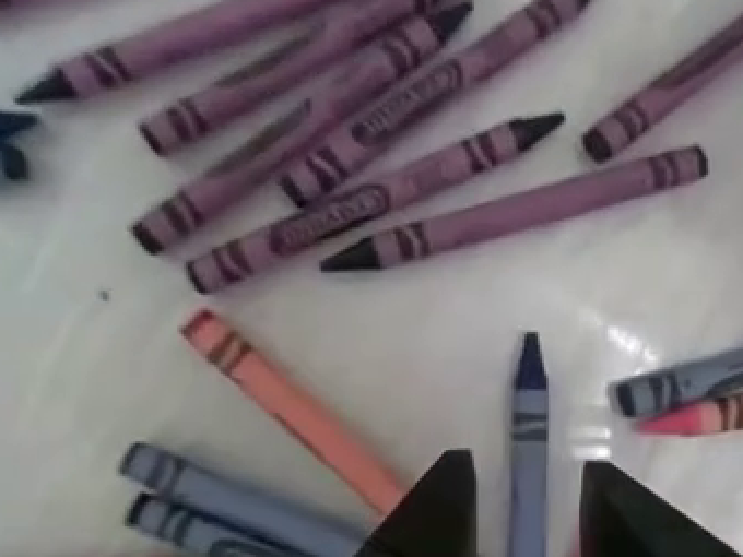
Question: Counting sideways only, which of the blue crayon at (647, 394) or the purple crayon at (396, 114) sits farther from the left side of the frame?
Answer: the blue crayon

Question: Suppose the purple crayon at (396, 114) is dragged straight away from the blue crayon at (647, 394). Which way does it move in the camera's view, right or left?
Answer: left

